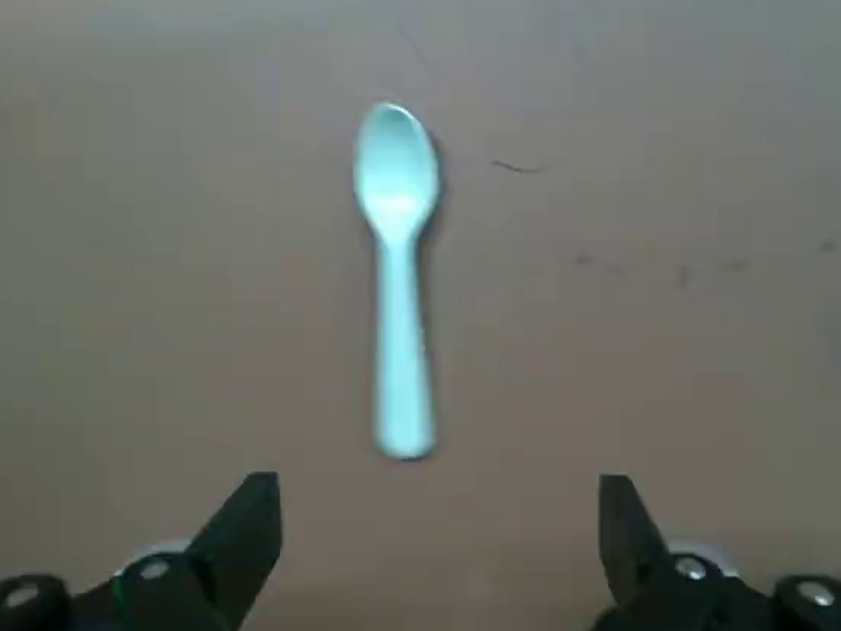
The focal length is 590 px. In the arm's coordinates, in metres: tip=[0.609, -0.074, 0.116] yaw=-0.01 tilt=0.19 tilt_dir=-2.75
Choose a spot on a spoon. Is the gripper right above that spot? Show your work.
Spoon: pixel (399, 186)
Going straight down, the gripper lands at: (500, 355)
Error right in the image ≈ -0.043 m
Error up in the image ≈ 0.075 m
Image right, in the arm's axes = (cos(yaw), sin(yaw)) = (cos(-0.01), sin(-0.01)) = (1.000, -0.010)
Image up, in the arm's axes = (-sin(yaw), cos(yaw)) = (0.010, 1.000)
Move = error right · image right + error up · image up = -0.043 · (1.000, -0.010) + 0.075 · (0.010, 1.000) = (-0.042, 0.075) m
New position = tip + move = (0.609, -0.074) + (-0.042, 0.075) = (0.567, 0.001) m
Length of the move = √((-0.042)² + 0.075²) = 0.086 m
Lined up (within 0.02 m)? 0.086 ≥ 0.02, so no
